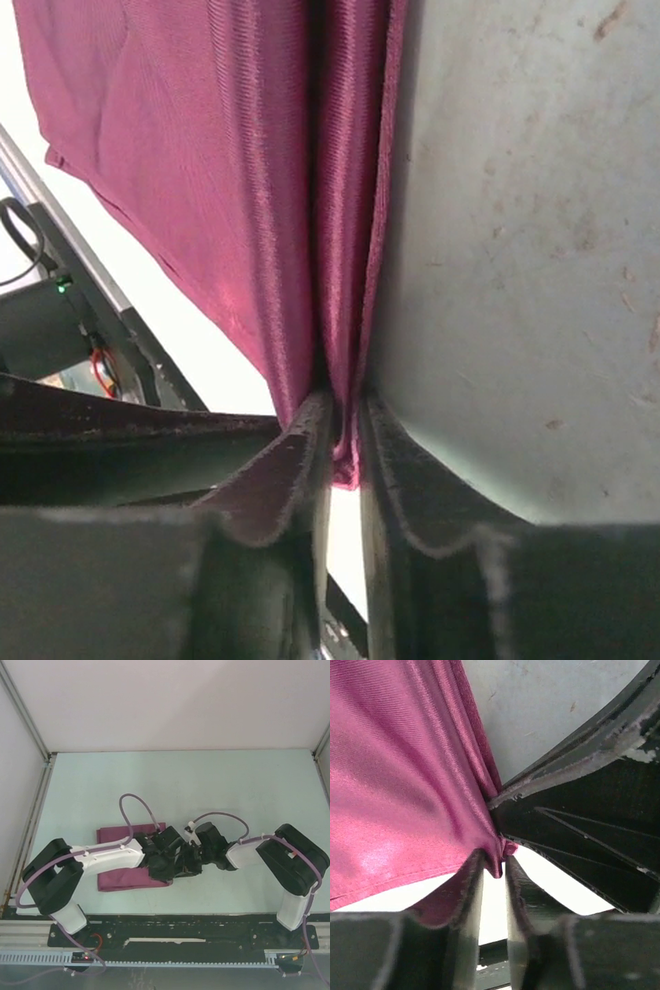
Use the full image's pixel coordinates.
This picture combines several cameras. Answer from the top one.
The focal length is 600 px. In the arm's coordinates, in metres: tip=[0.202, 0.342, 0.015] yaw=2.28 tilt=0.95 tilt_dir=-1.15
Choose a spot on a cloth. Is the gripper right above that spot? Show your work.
Cloth: pixel (218, 179)
Spot straight below the gripper: (346, 397)
Error right in the image ≈ -0.060 m
Error up in the image ≈ 0.037 m
Image right, in the arm's axes = (cos(yaw), sin(yaw)) = (cos(2.28), sin(2.28)) = (-0.651, 0.759)
Image up, in the arm's axes = (-sin(yaw), cos(yaw)) = (-0.759, -0.651)
Move = error right · image right + error up · image up = -0.060 · (-0.651, 0.759) + 0.037 · (-0.759, -0.651) = (0.011, -0.070) m
Target = tip + move = (0.202, 0.342) + (0.011, -0.070) = (0.213, 0.272) m
Distance to move = √(0.011² + (-0.070)²) = 0.071 m
Lined up (within 0.02 m)? 0.071 ≥ 0.02, so no
